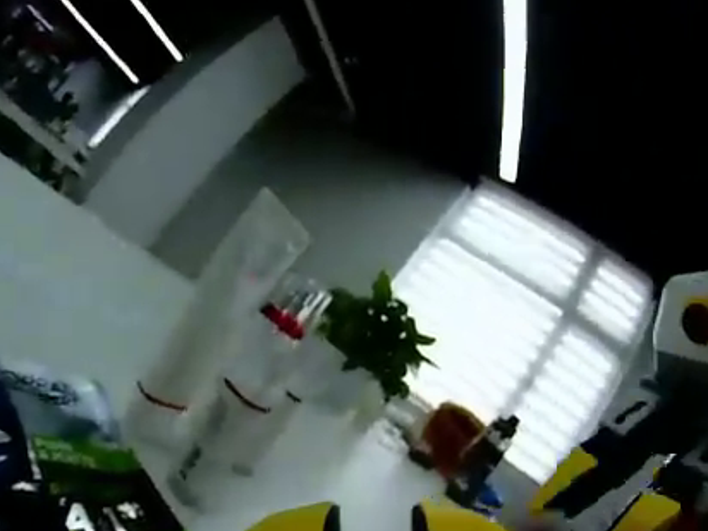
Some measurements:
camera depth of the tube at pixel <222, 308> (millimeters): 227
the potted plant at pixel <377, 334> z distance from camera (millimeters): 947
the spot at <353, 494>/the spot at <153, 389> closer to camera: spot at <153, 389>
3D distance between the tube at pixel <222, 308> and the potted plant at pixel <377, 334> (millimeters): 751
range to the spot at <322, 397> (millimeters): 861
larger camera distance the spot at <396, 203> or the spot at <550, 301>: spot at <396, 203>
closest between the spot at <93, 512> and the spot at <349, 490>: spot at <93, 512>
